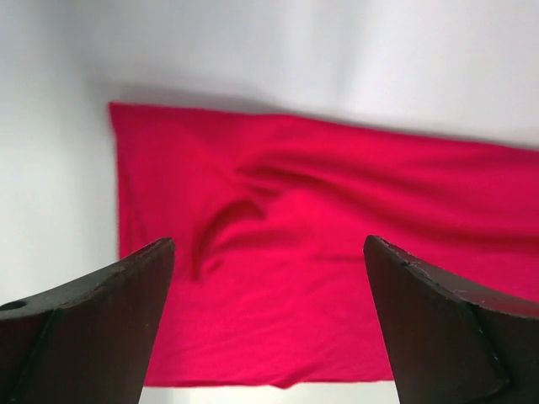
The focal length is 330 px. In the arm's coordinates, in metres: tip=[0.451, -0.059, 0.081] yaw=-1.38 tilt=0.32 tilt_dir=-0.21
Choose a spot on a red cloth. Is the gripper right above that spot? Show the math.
Red cloth: pixel (268, 201)
Going straight down, the gripper lands at: (251, 167)
Gap right in the image ≈ 0.010 m
Gap up in the image ≈ -0.026 m
Image right, in the arm's axes = (cos(yaw), sin(yaw)) = (cos(-1.38), sin(-1.38)) = (0.190, -0.982)
Image up, in the arm's axes = (-sin(yaw), cos(yaw)) = (0.982, 0.190)
Move = gap right × image right + gap up × image up = 0.010 × (0.190, -0.982) + (-0.026) × (0.982, 0.190) = (-0.024, -0.015) m
New position = tip + move = (0.451, -0.059) + (-0.024, -0.015) = (0.427, -0.074) m
Length of the move = √((-0.024)² + (-0.015)²) = 0.028 m
Lined up (within 0.02 m)? 0.028 ≥ 0.02, so no
